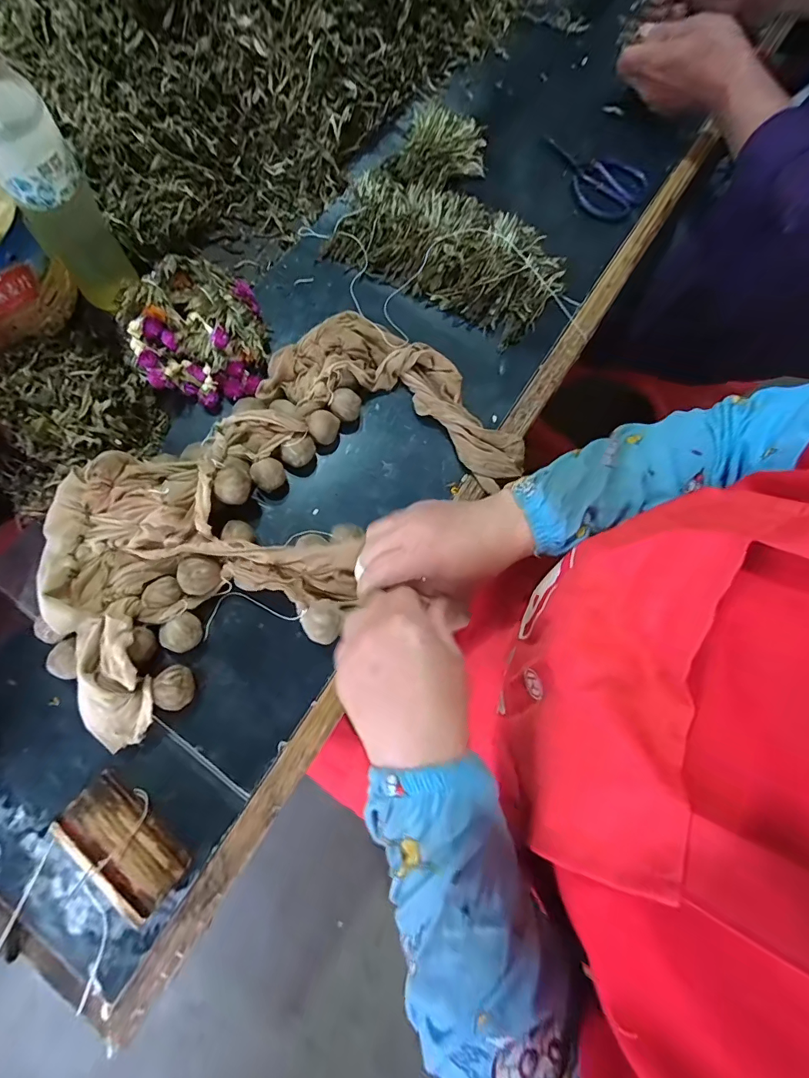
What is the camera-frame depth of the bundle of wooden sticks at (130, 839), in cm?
32.6
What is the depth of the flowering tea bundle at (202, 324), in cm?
44.3
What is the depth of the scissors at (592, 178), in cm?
54.7
